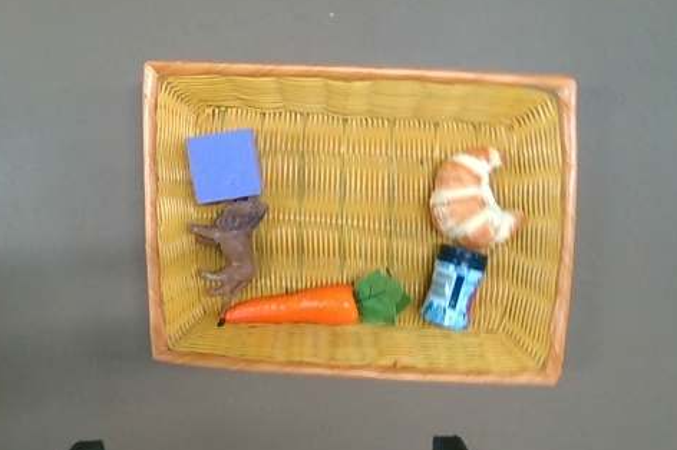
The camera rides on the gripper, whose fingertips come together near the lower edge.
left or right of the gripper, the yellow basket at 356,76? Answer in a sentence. I'd say right.
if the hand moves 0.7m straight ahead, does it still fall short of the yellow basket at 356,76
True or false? False
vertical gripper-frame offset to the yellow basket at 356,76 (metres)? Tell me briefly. Looks like 0.169m up.
